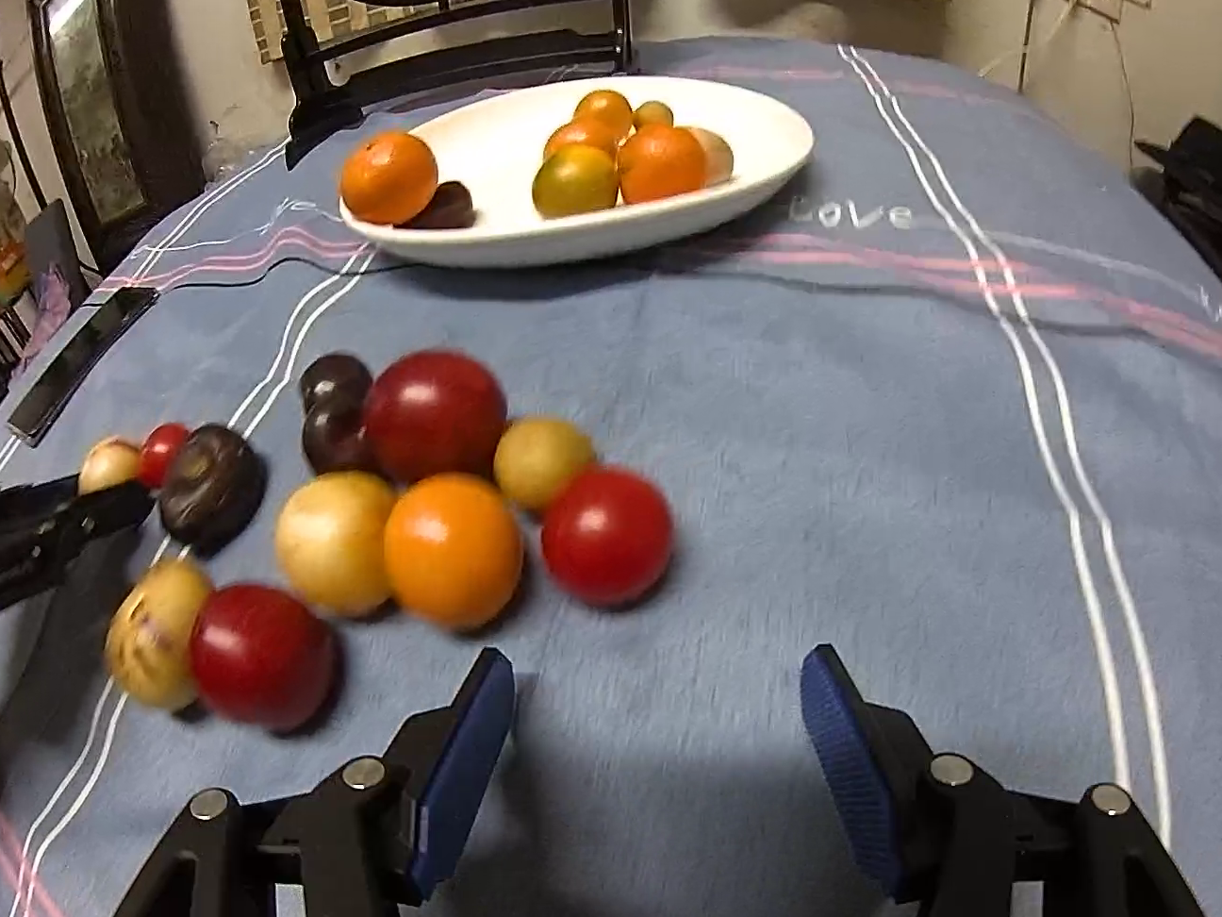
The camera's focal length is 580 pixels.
The width across the red tomato at column 608, row 535 works out to 1.2 inches.
The depth of the dark wrinkled fruit at column 215, row 479 is 6.0 inches.
The distance separating the white plate at column 487, row 143 and the red tomato at column 608, row 535 is roughly 13.1 inches.
